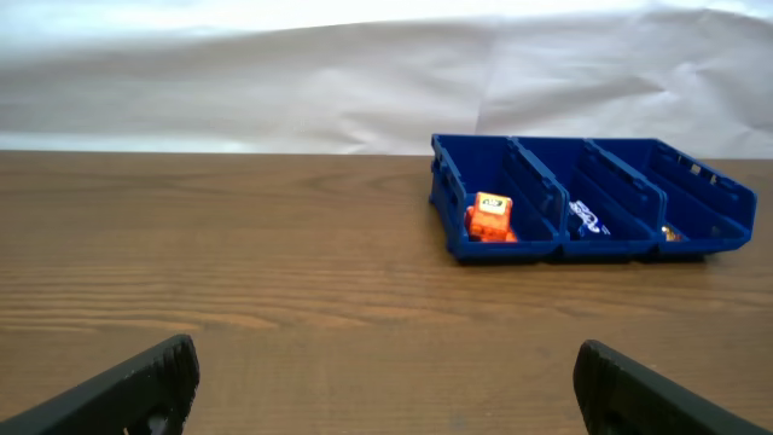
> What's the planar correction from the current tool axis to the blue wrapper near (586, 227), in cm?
19.6cm right and 11.4cm down.
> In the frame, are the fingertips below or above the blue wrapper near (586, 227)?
Below.
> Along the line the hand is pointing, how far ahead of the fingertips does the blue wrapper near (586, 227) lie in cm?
About 29.8cm.
